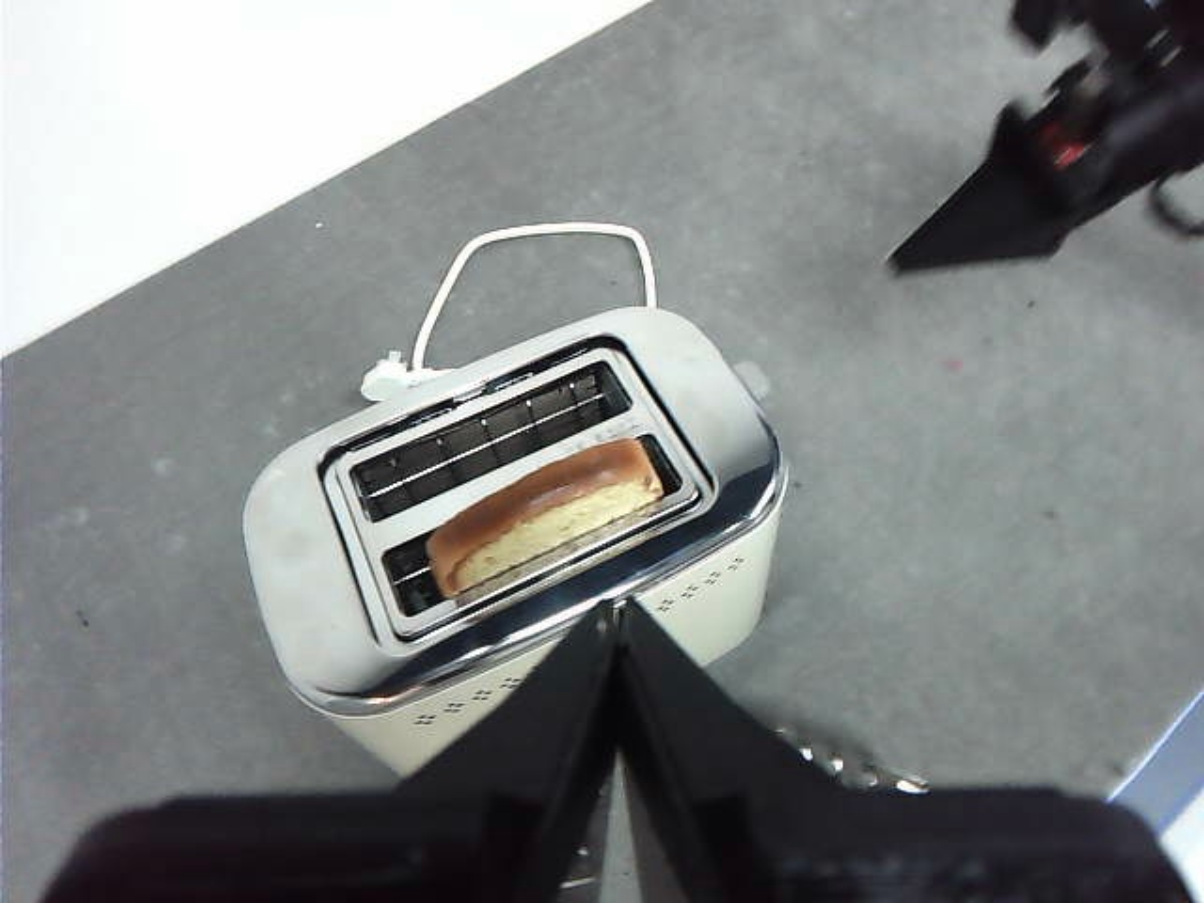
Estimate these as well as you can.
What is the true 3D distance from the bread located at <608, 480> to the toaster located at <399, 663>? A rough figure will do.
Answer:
11 cm
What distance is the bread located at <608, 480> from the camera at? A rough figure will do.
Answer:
36 cm
